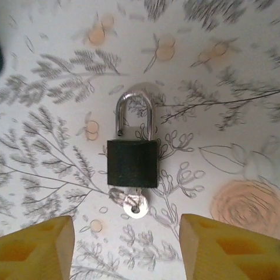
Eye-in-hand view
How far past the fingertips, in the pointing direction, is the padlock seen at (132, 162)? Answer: 4.6 centimetres from the fingertips.
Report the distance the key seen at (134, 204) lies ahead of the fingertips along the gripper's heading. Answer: 4.7 centimetres along the approach axis.
